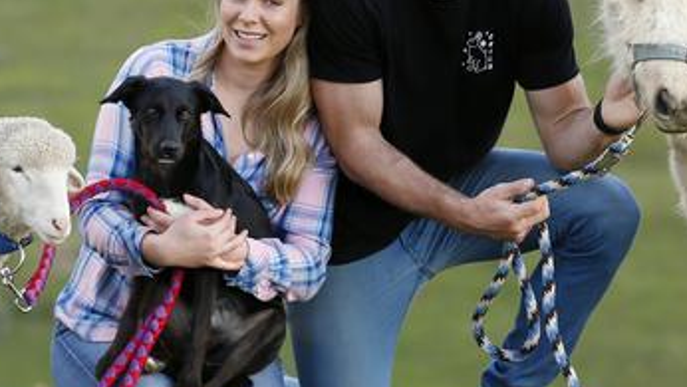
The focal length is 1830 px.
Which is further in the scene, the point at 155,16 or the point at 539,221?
the point at 155,16

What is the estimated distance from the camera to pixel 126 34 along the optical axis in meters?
40.0

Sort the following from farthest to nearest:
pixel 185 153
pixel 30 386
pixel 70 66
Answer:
pixel 70 66 > pixel 30 386 > pixel 185 153

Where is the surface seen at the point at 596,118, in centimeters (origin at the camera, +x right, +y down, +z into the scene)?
(97, -29, 699)

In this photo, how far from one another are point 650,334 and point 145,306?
20817 millimetres

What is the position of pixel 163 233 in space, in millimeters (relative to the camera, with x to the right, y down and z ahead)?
(-668, 147, 6828)

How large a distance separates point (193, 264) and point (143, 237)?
24 centimetres

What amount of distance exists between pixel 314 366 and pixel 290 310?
263 mm

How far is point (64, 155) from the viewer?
276 inches

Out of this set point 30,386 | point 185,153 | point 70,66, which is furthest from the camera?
point 70,66

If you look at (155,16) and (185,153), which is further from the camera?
(155,16)

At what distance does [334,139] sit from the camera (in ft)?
24.3

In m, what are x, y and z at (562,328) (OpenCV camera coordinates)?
(0.93, 0.57, 7.77)

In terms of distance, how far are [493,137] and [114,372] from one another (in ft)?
6.35

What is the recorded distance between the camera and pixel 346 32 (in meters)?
7.27

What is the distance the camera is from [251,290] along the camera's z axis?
23.3 ft

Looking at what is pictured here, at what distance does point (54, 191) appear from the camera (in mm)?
6897

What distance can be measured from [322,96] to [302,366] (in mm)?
1198

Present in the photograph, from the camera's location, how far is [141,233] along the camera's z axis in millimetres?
6917

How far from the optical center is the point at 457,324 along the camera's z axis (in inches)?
1080

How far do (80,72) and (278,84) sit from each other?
30995 mm

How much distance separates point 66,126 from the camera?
3381 cm
